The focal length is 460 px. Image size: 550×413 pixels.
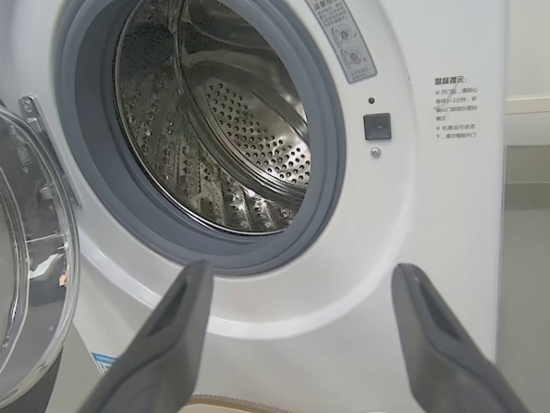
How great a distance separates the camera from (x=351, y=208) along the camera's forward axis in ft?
1.39

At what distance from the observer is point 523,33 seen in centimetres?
101.0

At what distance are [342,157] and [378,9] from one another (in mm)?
126

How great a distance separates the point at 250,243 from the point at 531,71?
88.7cm

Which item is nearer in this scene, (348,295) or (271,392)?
(348,295)

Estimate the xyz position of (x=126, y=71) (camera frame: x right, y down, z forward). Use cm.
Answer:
(-18.6, -16.7, 56.9)

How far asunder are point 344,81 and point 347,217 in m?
0.13

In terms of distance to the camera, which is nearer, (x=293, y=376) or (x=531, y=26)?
(x=293, y=376)

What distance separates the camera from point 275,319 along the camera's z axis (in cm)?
52.8

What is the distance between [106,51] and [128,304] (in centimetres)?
30.8

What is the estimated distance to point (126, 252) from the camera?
0.58m

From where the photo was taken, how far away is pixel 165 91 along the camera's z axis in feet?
2.56

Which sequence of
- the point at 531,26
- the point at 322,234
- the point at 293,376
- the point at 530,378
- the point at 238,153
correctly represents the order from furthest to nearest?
the point at 531,26, the point at 238,153, the point at 530,378, the point at 293,376, the point at 322,234

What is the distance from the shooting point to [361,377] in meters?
0.49

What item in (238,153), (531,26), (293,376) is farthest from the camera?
(531,26)

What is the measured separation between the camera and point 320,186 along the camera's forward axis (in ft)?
1.37

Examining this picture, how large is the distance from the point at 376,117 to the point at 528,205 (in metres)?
0.85

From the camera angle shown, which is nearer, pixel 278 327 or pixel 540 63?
pixel 278 327

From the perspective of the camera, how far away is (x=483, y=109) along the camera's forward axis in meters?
0.32

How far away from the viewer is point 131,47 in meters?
0.56

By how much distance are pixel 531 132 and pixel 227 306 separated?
37.47 inches

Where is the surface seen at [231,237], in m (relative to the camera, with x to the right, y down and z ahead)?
(-0.053, 0.038, 0.550)

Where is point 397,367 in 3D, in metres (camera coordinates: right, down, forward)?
(0.125, 0.165, 0.465)
